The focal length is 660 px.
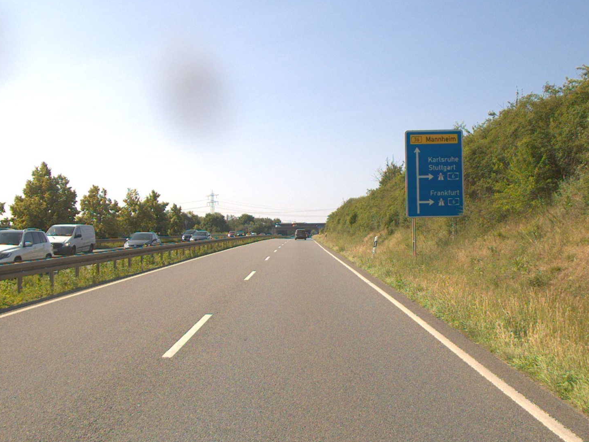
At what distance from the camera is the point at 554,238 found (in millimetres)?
17690

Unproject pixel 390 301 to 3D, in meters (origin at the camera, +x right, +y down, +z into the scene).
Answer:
(2.02, 1.62, 13.83)

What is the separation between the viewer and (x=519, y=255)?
18.7 meters

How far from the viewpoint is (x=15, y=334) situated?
31.1 ft

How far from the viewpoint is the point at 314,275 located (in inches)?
850

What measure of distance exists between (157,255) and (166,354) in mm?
25912

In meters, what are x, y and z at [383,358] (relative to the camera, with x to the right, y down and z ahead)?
(1.04, 1.54, 7.67)

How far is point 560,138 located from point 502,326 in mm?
14515

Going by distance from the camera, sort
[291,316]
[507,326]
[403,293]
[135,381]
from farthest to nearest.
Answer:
[403,293] → [291,316] → [507,326] → [135,381]

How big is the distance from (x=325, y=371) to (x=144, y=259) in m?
22.5

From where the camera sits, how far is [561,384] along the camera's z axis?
20.5 ft

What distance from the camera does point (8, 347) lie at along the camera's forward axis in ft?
27.9

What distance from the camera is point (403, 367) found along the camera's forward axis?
7.25 m

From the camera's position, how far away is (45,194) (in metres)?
55.8

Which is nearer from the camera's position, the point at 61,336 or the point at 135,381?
the point at 135,381

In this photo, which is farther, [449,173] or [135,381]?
[449,173]

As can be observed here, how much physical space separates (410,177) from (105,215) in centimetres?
4983

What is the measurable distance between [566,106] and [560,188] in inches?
101

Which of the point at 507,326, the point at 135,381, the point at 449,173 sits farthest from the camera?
the point at 449,173

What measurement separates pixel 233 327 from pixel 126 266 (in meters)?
13.8

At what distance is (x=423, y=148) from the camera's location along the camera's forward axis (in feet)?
93.0

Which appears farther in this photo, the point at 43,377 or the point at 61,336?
the point at 61,336

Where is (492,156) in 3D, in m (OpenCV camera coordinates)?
(8.23, -2.56, 27.14)
